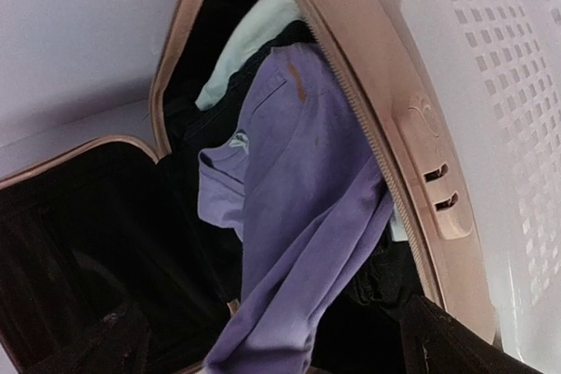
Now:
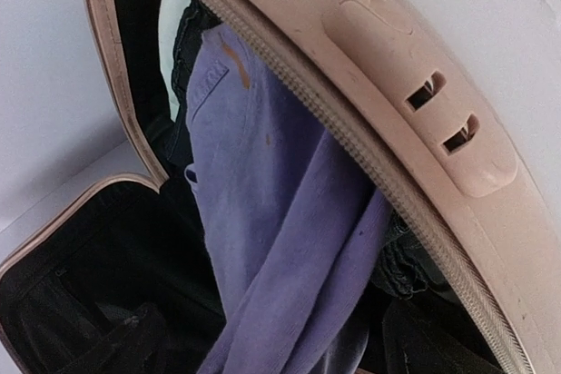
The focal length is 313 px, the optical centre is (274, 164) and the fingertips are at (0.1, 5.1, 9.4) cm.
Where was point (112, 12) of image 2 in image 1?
[197, 4]
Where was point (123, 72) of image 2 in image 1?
[177, 53]
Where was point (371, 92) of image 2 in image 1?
[409, 167]
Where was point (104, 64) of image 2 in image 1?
[167, 42]
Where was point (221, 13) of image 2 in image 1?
[337, 71]
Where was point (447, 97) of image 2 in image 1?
[446, 179]
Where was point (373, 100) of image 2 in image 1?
[409, 172]
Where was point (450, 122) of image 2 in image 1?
[444, 194]
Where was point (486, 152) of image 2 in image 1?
[457, 216]
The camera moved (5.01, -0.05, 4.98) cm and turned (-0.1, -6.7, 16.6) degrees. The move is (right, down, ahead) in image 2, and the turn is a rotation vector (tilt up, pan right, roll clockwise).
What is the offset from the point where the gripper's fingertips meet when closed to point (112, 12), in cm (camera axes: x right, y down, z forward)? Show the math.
In image 1: (197, 4)
Lens distortion: too large to triangulate
Depth ~ 19.4 cm
Right of the camera ~ -12.2 cm
Down from the camera ~ -11.4 cm
Offset = (right, down, depth) - fingertips = (-12.2, -11.4, 19.4) - (0.1, 5.1, 9.4) = (-12.3, -16.5, 10.0) cm
Between the fingers? no
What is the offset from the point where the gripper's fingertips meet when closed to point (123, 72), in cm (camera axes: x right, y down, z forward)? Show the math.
In image 1: (177, 53)
Lens distortion: too large to triangulate
Depth ~ 26.8 cm
Right of the camera ~ -14.6 cm
Down from the camera ~ -8.9 cm
Offset = (right, down, depth) - fingertips = (-14.6, -8.9, 26.8) - (0.1, 5.1, 9.4) = (-14.7, -14.0, 17.4) cm
Between the fingers? no
